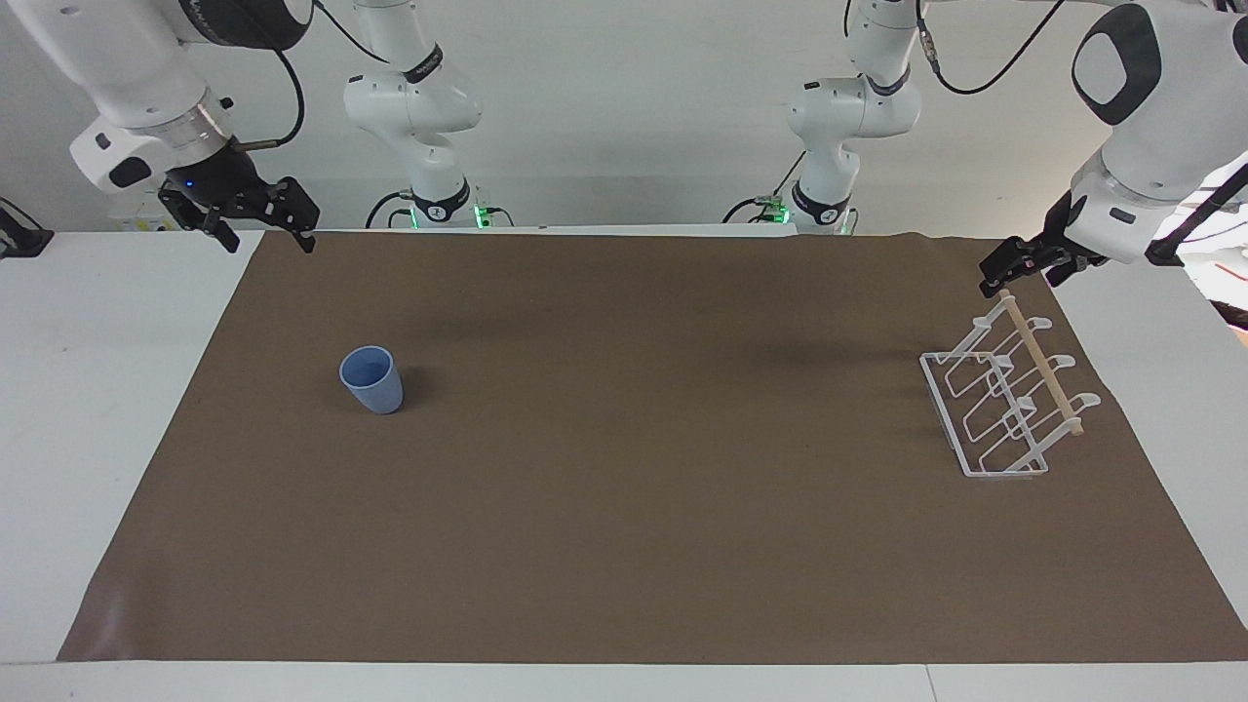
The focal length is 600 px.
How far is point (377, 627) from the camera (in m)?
0.802
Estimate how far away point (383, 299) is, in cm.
113.1
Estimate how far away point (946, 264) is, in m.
1.193
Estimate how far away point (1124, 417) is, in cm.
101.5
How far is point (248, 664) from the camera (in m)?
0.773
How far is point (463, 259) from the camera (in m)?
1.195
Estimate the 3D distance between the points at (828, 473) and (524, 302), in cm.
61.5
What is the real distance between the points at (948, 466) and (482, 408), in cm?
75.5
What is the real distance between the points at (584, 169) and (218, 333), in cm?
112.8
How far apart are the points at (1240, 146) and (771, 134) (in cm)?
138.3
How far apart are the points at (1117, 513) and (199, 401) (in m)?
1.470
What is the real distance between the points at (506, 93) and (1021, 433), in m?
1.453
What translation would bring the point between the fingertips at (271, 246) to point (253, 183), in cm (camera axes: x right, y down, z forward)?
3.9, -4.9, -9.8
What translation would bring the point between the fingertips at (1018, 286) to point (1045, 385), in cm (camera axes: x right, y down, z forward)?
10.0, 13.1, 9.4
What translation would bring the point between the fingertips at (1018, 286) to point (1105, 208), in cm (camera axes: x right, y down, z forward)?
-4.7, -5.2, -19.5
